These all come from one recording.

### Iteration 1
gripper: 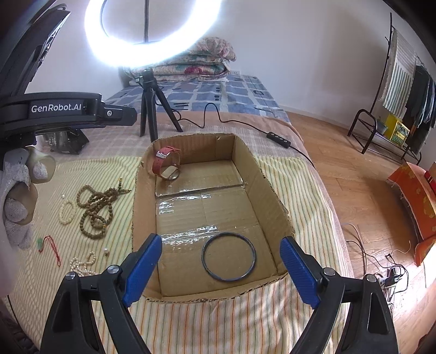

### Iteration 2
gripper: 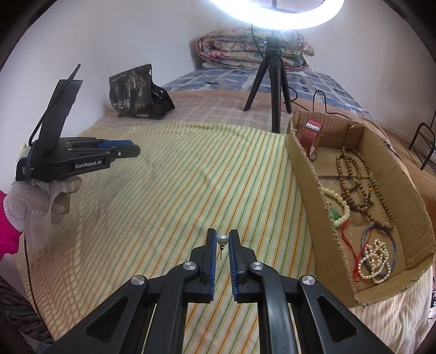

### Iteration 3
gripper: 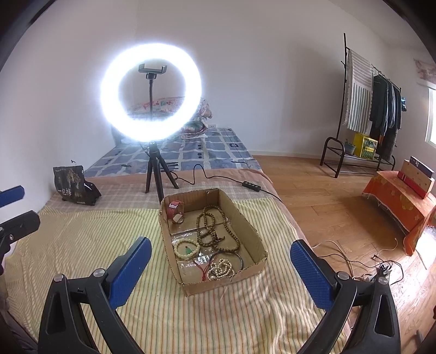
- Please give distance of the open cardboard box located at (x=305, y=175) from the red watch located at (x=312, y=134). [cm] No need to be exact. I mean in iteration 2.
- 7 cm
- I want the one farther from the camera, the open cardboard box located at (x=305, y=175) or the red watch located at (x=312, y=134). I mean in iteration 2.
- the red watch
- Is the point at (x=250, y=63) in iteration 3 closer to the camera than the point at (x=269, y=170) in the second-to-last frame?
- no
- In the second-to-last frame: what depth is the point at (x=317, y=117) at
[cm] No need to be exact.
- 22 cm
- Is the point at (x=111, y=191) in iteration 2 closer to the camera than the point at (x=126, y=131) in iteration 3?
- yes
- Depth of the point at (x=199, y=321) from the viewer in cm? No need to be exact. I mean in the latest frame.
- 22 cm
